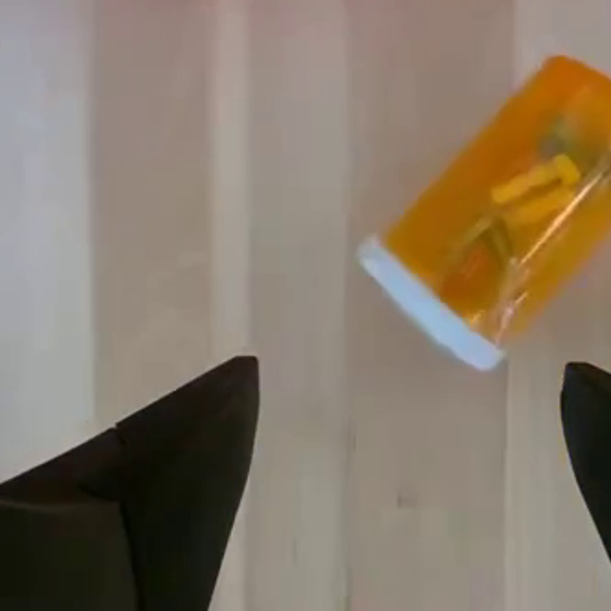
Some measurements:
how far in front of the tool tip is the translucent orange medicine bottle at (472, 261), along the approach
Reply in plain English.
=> The gripper's remaining advance to be level with the translucent orange medicine bottle at (472, 261) is 32 mm.
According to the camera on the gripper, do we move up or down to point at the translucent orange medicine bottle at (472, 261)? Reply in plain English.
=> In my own camera frame, to point at the translucent orange medicine bottle at (472, 261) I have to go up.
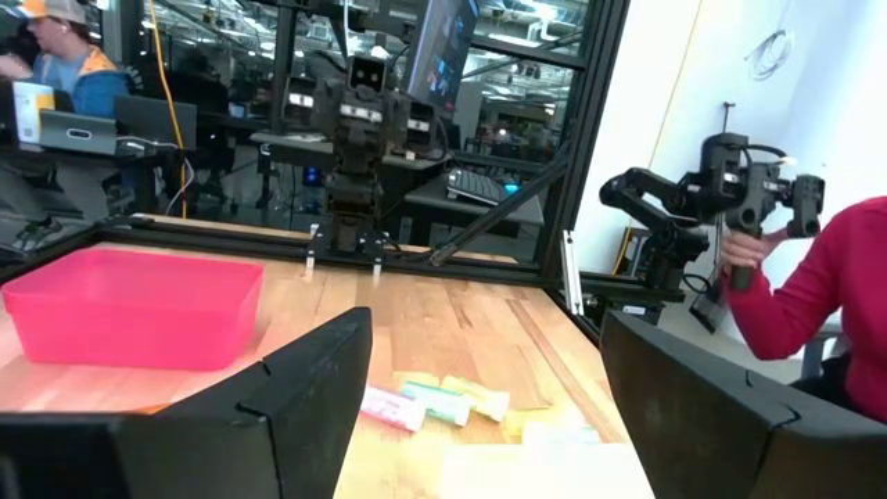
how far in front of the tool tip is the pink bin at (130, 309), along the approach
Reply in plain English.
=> The gripper's remaining advance to be level with the pink bin at (130, 309) is 236 mm.
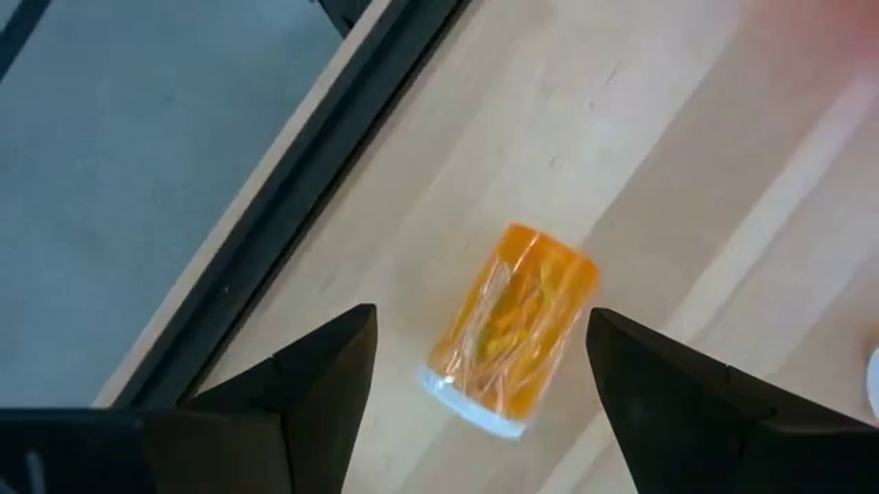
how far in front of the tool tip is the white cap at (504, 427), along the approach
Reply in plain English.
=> The gripper's remaining advance to be level with the white cap at (504, 427) is 24 mm.
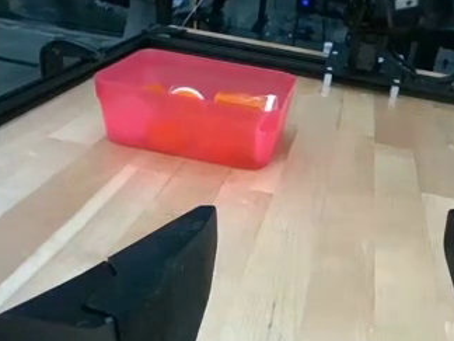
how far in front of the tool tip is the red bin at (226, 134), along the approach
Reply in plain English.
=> The gripper's remaining advance to be level with the red bin at (226, 134) is 306 mm.
